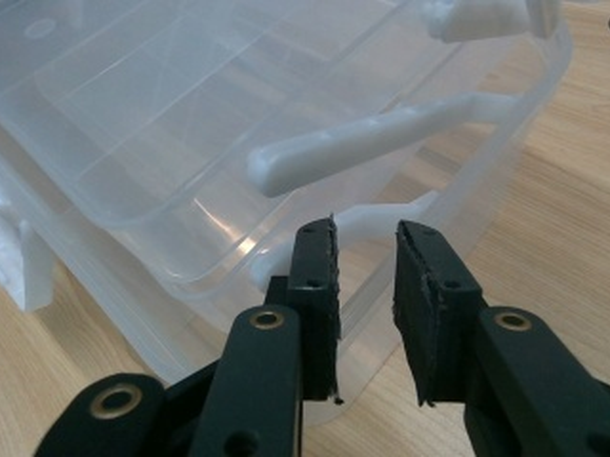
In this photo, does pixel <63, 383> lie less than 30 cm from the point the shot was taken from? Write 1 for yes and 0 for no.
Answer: 1
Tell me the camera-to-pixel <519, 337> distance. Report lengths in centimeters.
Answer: 6.2 cm
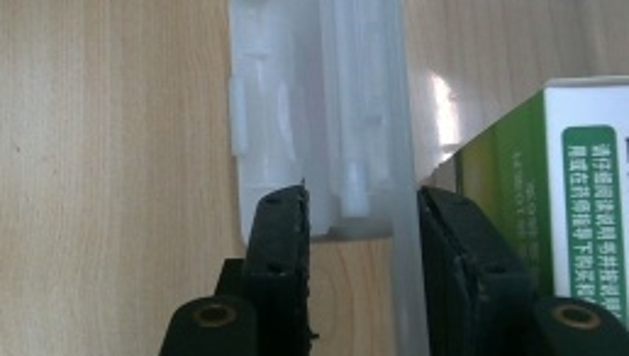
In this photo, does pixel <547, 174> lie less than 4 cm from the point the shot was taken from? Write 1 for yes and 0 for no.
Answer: 0
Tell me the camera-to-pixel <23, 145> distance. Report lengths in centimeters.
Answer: 18.8 cm
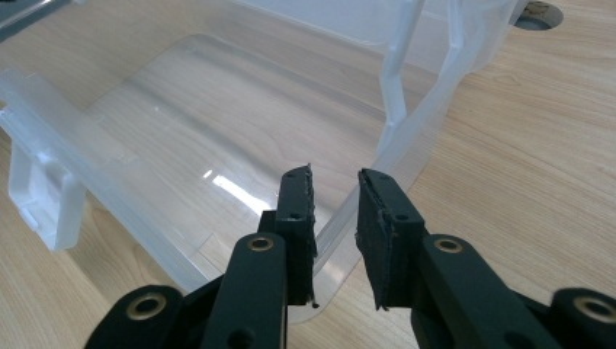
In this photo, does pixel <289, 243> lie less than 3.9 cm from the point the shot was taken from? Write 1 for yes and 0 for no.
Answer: 0
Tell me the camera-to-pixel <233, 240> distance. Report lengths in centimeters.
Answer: 21.8 cm
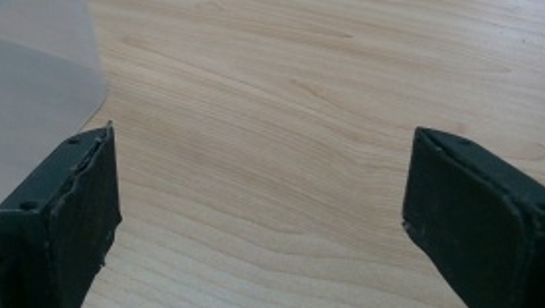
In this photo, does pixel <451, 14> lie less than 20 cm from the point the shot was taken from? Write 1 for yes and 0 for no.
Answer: 0
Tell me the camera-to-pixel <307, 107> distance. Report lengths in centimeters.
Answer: 24.6 cm
